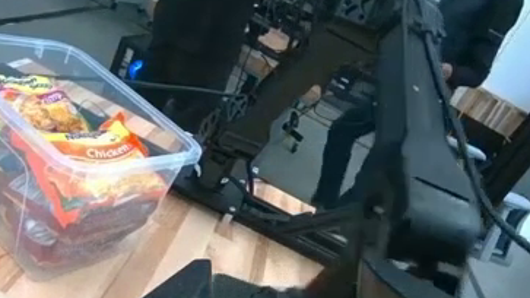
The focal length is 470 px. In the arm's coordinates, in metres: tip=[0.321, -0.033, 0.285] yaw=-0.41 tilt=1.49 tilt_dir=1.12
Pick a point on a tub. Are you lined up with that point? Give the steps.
Tub: pixel (57, 164)
Going straight down, the gripper lands: below the picture
Offset right in the picture ~ -0.117 m
Offset up in the picture ~ 0.262 m
Picture right, in the arm's axes = (cos(yaw), sin(yaw)) = (cos(-0.41), sin(-0.41)) = (0.917, -0.399)
Picture up, in the arm's axes = (-sin(yaw), cos(yaw)) = (0.399, 0.917)
Move = offset right * picture right + offset up * picture up = -0.117 * (0.917, -0.399) + 0.262 * (0.399, 0.917) = (-0.003, 0.287) m
Target = tip + move = (0.321, -0.033) + (-0.003, 0.287) = (0.318, 0.254) m
Length of the move = sqrt((-0.003)**2 + 0.287**2) = 0.287 m
Lined up (within 0.02 m)? 0.287 >= 0.02, so no
